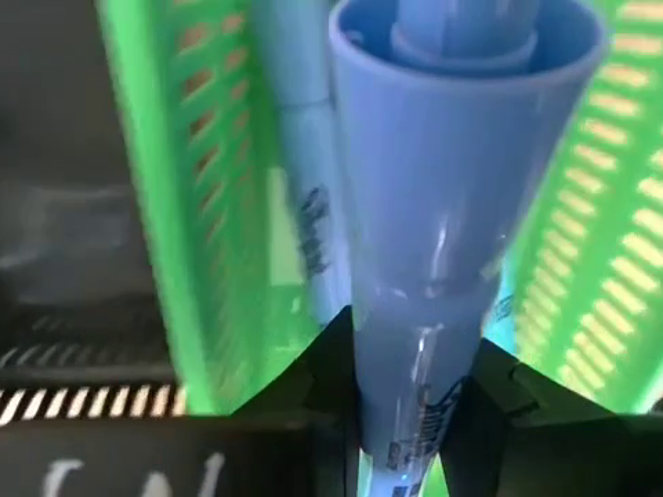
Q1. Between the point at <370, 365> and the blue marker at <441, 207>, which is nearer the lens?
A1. The blue marker at <441, 207>

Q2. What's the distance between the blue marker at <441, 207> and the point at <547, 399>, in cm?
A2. Approximately 3.4 cm

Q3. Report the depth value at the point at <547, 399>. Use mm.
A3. Approximately 60 mm

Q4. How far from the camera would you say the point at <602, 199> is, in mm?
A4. Approximately 116 mm

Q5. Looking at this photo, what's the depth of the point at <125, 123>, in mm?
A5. Approximately 117 mm

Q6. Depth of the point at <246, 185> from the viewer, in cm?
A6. Approximately 10.6 cm

